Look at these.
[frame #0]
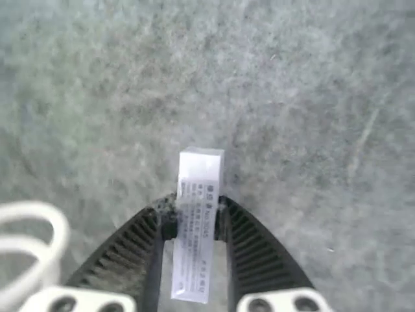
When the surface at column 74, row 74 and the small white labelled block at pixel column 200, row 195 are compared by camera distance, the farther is the surface at column 74, row 74.
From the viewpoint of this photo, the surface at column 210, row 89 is 14.1 cm away.
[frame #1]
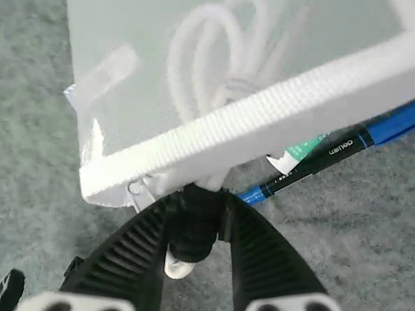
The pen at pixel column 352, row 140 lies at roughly 19.7 cm from the camera.
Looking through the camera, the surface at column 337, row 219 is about 21.5 cm away.
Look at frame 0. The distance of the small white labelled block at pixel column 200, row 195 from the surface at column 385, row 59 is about 10.5 cm.
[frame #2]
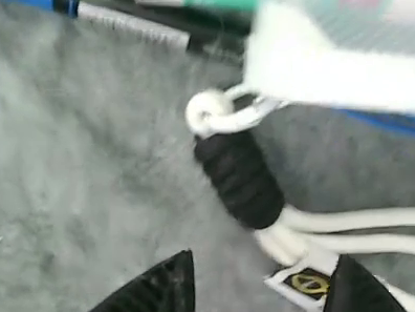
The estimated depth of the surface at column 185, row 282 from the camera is 12.1 cm.
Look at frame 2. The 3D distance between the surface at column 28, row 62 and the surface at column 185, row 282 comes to 7.7 cm.
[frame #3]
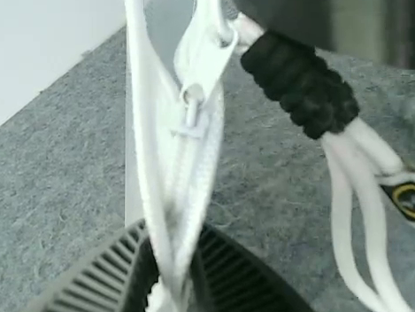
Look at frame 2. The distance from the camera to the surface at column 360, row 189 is 14.8 cm.
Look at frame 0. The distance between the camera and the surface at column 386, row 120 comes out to 13.9 cm.
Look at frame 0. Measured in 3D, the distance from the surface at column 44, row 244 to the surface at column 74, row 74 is 9.5 cm.
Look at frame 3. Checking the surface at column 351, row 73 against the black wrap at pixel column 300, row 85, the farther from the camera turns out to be the surface at column 351, row 73.
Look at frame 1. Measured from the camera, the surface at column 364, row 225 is 21.1 cm away.
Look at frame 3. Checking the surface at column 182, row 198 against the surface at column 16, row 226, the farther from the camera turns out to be the surface at column 16, row 226.
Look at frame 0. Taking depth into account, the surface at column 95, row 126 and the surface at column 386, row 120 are 14.2 cm apart.
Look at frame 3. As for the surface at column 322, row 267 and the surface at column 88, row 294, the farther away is the surface at column 322, row 267.
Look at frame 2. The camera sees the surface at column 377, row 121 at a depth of 13.9 cm.
